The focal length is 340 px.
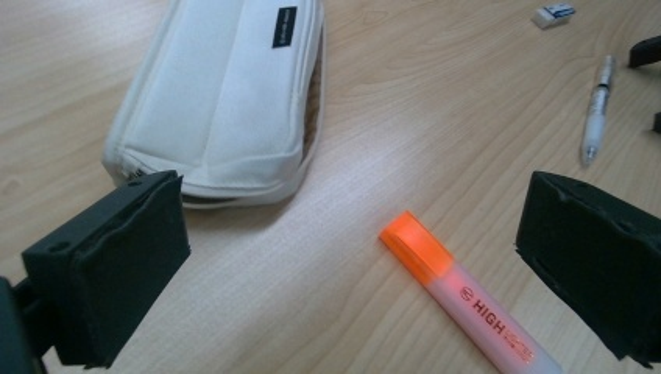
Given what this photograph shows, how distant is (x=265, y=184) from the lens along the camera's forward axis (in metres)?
0.19

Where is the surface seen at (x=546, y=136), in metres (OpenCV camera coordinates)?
(0.174, -0.041, 0.271)

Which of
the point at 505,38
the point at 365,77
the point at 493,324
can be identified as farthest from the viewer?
the point at 505,38

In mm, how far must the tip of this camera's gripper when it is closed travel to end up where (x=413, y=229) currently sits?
97

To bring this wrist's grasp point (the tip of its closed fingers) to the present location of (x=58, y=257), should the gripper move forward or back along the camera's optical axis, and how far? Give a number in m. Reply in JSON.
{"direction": "back", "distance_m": 0.058}

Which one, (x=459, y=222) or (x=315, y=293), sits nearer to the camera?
(x=315, y=293)

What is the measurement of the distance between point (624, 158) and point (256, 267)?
0.30 m

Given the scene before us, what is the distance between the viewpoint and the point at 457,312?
7.28 inches

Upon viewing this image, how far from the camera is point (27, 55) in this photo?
0.770 ft

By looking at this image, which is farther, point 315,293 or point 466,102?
point 466,102

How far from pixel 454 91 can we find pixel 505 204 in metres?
0.10

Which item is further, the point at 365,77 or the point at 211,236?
the point at 365,77

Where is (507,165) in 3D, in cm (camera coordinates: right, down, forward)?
(13.1, -1.6, 25.0)

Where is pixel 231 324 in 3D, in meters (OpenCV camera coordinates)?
(-0.051, 0.071, 0.173)

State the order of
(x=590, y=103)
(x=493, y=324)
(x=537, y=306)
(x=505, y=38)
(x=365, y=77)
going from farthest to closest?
(x=505, y=38) > (x=590, y=103) > (x=365, y=77) > (x=537, y=306) > (x=493, y=324)

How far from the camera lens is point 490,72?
0.977ft

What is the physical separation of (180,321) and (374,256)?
111mm

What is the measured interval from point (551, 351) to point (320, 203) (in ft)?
0.52

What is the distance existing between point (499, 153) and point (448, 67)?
0.297 ft

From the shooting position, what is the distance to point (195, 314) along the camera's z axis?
0.569 feet

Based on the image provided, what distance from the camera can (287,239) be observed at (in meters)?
0.20

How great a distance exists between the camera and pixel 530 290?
8.10 inches

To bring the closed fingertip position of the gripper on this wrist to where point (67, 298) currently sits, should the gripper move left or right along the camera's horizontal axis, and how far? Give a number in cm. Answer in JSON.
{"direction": "left", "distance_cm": 5.4}

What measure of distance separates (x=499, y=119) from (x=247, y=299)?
0.23 m

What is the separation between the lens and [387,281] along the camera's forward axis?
196 mm

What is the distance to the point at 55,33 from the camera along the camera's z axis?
9.74 inches

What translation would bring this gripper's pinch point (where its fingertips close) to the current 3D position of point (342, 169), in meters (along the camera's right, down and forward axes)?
(-0.002, -0.014, 0.116)
